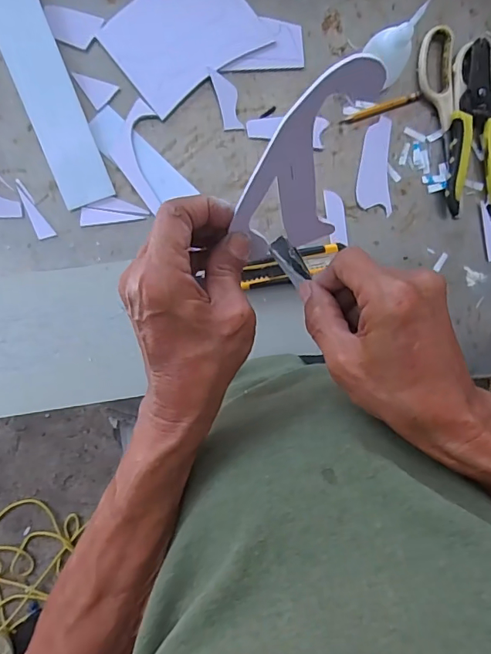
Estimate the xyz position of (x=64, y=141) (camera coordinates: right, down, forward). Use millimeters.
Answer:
(-175, -179, 456)

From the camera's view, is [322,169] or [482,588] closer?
[482,588]

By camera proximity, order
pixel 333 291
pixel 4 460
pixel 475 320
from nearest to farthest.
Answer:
1. pixel 333 291
2. pixel 475 320
3. pixel 4 460

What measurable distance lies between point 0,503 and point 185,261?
123.5 cm

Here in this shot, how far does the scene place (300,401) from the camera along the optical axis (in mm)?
327

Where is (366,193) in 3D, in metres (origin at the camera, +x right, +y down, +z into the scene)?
(0.127, -0.140, 0.497)

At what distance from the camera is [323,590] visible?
0.232m

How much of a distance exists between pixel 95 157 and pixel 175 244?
25.9 centimetres

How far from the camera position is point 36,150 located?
0.462m

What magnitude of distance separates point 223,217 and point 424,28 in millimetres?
380

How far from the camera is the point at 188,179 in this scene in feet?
1.565

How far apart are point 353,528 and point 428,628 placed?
0.187 ft

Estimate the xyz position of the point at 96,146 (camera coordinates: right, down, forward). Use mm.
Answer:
(-146, -176, 462)

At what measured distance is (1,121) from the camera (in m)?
0.463

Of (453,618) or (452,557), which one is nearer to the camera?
(453,618)

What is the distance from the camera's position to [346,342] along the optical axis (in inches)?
10.93

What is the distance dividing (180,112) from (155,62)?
53mm

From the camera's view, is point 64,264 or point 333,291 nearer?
point 333,291

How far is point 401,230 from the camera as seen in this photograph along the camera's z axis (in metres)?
0.504

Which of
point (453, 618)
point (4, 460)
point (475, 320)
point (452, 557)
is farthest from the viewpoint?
point (4, 460)

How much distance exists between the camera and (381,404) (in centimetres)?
26.1

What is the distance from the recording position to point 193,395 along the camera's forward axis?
0.270 m

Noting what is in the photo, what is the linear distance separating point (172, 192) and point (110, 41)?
0.157 m
